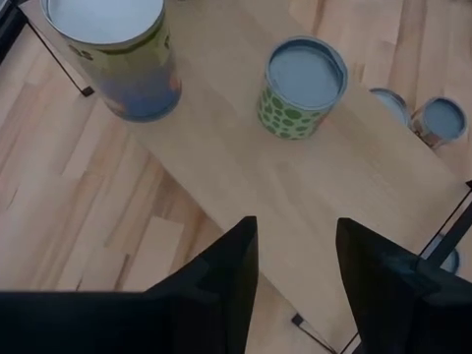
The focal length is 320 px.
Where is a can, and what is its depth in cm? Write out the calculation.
Position in the image: (306, 69)
Opposite edges: (276, 135), (323, 42)
Size in the image = sqrt((323 - 276)**2 + (135 - 42)**2) = 104 px
Real size ~ 8.3 cm
Distance = focal length * real size / size in the image = 320 * 8.3 / 104 = 25.5 cm
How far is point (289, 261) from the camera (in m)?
0.26
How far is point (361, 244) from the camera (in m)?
0.08
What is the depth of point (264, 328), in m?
0.37
